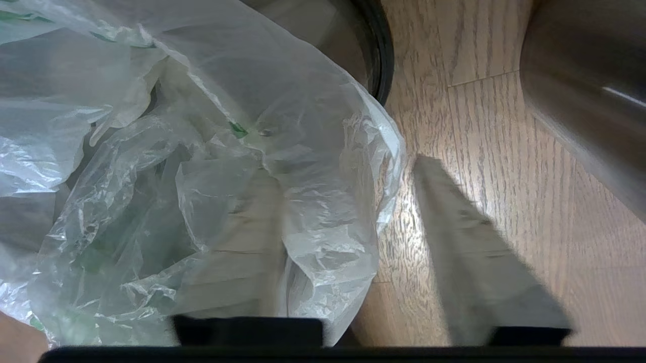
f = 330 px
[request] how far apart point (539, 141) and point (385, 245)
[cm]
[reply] 25.1
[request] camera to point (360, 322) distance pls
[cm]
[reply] 61.9
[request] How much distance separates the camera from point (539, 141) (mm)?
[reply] 377
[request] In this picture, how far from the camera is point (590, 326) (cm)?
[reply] 50.0
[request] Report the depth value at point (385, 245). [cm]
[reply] 50.9
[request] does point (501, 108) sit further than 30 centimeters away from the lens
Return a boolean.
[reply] True
